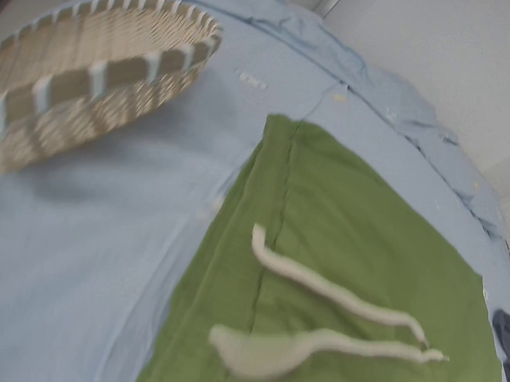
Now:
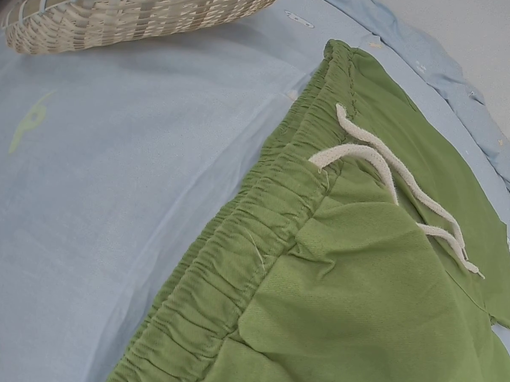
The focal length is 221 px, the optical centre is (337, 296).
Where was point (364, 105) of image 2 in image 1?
[297, 207]
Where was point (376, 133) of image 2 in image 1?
[305, 249]
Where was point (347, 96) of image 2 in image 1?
[272, 205]
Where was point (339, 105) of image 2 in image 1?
[257, 227]
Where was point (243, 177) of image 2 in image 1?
[155, 339]
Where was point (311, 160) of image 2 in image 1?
[210, 331]
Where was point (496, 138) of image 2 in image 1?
[470, 180]
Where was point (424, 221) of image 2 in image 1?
[366, 339]
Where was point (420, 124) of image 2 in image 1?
[376, 200]
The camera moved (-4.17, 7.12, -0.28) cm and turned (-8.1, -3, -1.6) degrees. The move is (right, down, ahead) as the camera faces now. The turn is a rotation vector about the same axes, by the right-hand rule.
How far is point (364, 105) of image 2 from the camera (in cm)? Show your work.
Match in image 1: (297, 207)
Lens distortion: too large to triangulate
Depth by eye ≈ 14.4 cm
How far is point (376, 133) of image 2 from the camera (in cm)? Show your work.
Match in image 1: (305, 249)
Lens distortion: too large to triangulate
Depth by eye ≈ 14.6 cm
